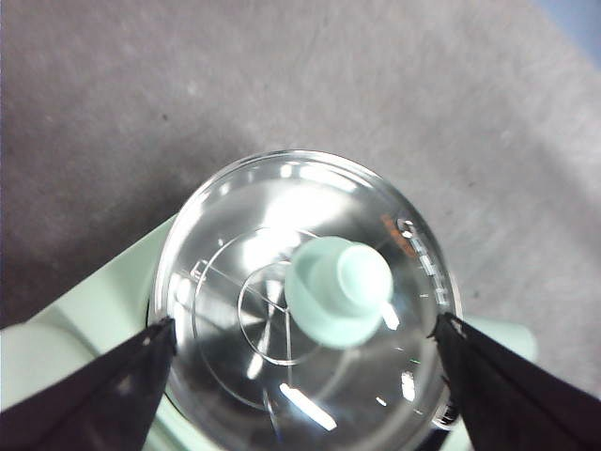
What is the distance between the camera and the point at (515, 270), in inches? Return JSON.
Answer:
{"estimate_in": 18.0}
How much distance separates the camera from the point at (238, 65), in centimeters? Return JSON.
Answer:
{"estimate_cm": 41.5}
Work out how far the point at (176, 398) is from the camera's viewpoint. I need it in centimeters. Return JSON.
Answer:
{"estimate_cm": 17.0}
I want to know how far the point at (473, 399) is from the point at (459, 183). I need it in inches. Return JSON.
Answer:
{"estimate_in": 15.8}
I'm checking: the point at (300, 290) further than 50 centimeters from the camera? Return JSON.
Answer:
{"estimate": false}
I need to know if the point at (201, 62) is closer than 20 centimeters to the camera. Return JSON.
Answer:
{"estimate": false}
